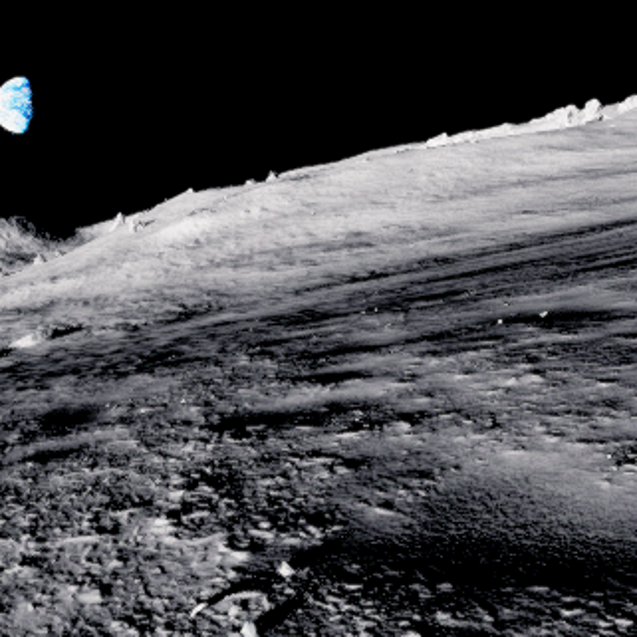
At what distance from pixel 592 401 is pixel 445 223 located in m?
48.8

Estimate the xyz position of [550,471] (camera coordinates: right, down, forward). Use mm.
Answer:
(750, 486, 2322)

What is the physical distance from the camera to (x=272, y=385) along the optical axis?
194 inches

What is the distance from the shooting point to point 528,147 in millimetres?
77756

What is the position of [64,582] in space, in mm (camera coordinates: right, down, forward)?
(-850, 856, 2141)

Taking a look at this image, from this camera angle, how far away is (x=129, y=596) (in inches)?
77.4

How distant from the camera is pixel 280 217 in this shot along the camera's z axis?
7118cm

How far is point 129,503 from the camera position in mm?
2821

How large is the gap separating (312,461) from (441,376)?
144cm

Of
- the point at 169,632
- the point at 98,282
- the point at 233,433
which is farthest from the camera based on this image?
the point at 98,282

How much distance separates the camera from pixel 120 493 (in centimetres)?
299

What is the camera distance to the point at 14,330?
40.4 metres

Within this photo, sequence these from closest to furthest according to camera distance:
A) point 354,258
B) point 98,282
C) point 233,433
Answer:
point 233,433 < point 354,258 < point 98,282

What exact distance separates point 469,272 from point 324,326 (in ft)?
18.3

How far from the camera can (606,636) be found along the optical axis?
1447 millimetres

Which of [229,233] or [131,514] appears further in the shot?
[229,233]

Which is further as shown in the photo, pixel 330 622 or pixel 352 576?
pixel 352 576

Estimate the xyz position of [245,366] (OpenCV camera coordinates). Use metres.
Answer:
(-0.76, 0.43, 6.30)

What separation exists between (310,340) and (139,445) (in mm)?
3627

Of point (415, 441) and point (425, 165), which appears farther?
point (425, 165)

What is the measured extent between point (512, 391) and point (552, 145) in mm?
81234

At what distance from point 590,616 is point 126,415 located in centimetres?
400

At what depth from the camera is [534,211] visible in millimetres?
46838
